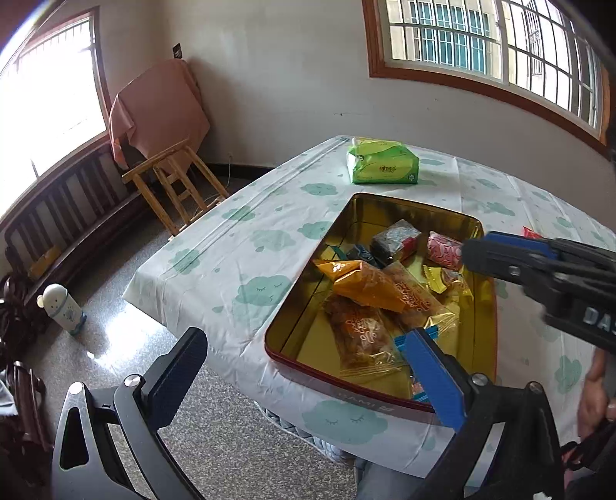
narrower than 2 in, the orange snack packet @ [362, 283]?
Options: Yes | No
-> Yes
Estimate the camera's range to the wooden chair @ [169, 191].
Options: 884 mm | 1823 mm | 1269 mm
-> 884 mm
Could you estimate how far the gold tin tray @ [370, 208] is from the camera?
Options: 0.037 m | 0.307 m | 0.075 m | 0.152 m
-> 0.307 m
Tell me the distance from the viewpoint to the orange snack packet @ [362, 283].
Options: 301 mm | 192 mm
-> 192 mm
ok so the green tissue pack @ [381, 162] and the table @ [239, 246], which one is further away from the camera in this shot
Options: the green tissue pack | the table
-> the green tissue pack
